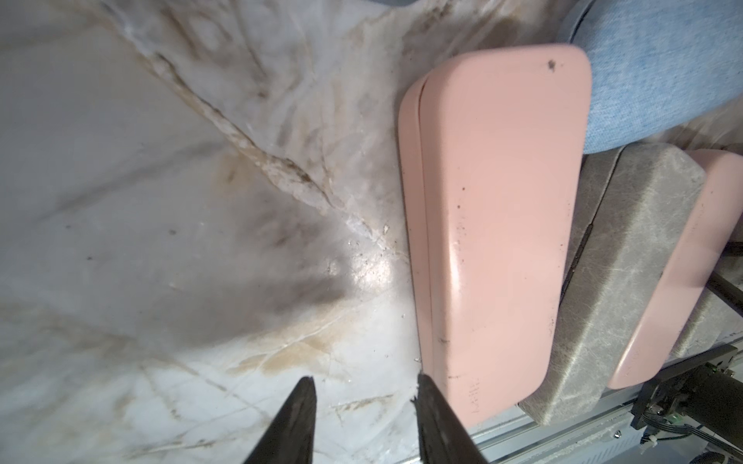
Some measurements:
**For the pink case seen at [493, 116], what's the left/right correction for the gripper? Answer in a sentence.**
In the left-right direction, the pink case seen at [493, 116] is displaced from the claw by 4.1 centimeters to the right.

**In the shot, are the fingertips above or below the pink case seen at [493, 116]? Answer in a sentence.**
In the shot, the fingertips are below the pink case seen at [493, 116].

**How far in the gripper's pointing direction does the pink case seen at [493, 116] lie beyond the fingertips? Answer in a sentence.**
For the fingertips to be even with the pink case seen at [493, 116], the arm must advance 2.9 centimeters.

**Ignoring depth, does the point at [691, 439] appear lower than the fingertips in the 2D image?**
Yes.

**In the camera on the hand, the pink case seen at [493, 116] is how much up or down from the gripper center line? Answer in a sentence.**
The gripper's vertical error to the pink case seen at [493, 116], expressed in its own frame, is 8.3 centimeters up.

